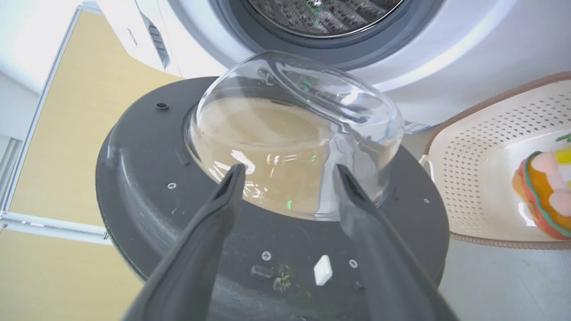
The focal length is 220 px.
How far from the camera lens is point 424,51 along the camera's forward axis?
37.3 centimetres

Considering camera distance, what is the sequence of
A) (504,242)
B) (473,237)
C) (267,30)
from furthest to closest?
(267,30) → (473,237) → (504,242)

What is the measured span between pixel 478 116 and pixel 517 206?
0.625 ft

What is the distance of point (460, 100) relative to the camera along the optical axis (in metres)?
0.483

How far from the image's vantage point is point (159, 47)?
45.7 centimetres

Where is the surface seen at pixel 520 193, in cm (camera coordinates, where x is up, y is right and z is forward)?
(-5.9, 39.4, 34.4)

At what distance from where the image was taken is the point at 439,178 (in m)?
0.472

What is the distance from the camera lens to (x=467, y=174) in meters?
0.488

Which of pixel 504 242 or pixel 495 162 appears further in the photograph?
pixel 495 162

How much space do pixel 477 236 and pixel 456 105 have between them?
308 millimetres

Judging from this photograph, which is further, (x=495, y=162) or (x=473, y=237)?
(x=495, y=162)

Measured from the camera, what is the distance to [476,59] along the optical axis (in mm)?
360

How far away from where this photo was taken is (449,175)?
484 mm

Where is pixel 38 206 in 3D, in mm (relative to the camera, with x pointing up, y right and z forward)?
(-175, -889, 751)

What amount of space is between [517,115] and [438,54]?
7.58 inches

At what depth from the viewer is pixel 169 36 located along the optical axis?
16.06 inches

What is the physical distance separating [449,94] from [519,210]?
0.266 meters
